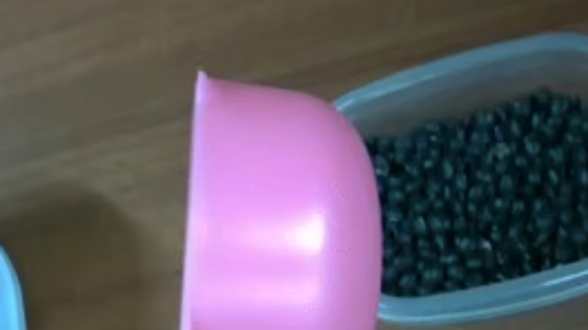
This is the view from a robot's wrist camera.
**Question:** Checking: how far is the spot at x=132, y=208 from my camera right now?
**Answer:** 0.430m

**Question:** Find the distance between the spot at x=139, y=114 and the camera.
**Answer:** 0.458m

**Question:** Tell me how far into the scene the spot at x=65, y=324 sits, measured from the camera.
**Answer:** 0.404m

**Question:** What's the camera depth reading for the spot at x=38, y=237?
**Answer:** 0.430m

**Question:** I'm checking: the spot at x=170, y=319 further than 0.3m from the camera?
**Answer:** Yes

